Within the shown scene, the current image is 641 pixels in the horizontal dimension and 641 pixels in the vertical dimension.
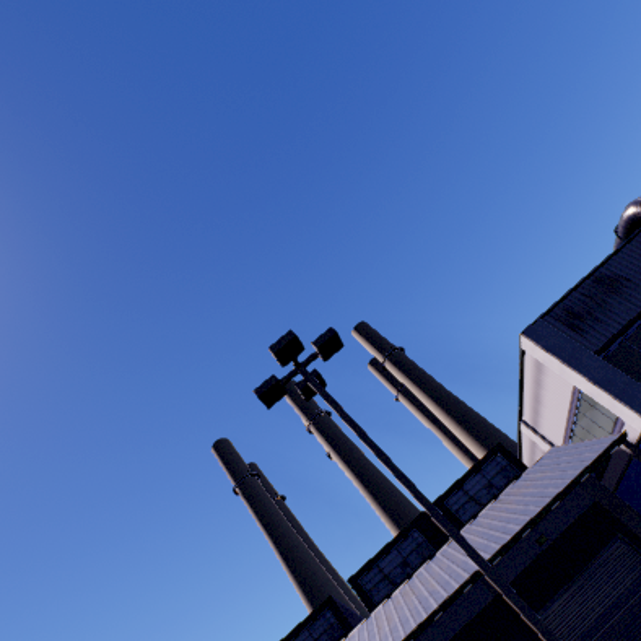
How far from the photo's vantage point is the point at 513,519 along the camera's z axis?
62.1ft

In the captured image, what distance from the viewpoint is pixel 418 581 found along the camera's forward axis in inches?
838

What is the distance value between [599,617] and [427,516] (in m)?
8.73

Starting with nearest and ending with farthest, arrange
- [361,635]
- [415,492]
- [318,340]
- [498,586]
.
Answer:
[498,586] → [415,492] → [318,340] → [361,635]

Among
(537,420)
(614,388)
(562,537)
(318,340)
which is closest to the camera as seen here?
(318,340)

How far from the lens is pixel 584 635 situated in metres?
20.2

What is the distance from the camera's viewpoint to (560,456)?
21774 millimetres

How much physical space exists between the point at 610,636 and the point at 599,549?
3.19 meters

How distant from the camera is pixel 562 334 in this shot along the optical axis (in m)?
19.4

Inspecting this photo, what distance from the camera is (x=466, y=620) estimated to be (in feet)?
70.2

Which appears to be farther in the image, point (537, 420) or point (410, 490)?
point (537, 420)

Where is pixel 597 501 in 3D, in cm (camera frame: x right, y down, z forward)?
(1200, 794, 2257)

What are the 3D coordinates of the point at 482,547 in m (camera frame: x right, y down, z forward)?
(5.89, 8.32, 18.78)

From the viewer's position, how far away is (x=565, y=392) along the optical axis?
20.6 m

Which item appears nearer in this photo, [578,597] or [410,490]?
[410,490]

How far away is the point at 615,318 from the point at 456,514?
43.1ft

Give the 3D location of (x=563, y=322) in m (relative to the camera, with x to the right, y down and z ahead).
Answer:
(9.15, 0.17, 19.87)

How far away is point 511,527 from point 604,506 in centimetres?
690

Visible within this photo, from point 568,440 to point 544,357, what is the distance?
606 centimetres

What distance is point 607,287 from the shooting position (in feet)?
66.3

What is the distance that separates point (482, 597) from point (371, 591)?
6.32 meters

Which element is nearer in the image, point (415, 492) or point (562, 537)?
point (415, 492)

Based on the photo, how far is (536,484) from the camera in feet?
68.4
